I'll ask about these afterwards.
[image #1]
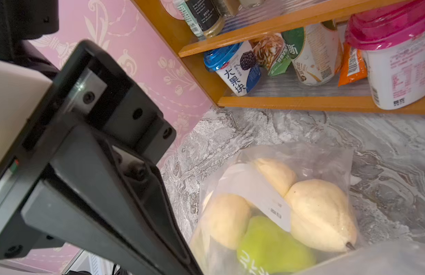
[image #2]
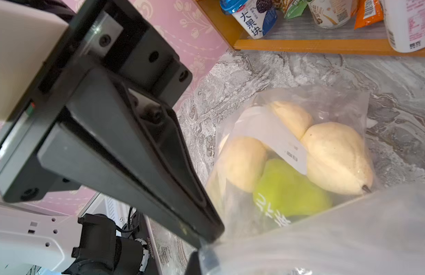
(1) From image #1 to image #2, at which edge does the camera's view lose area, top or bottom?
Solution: Top
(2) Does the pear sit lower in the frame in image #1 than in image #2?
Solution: Yes
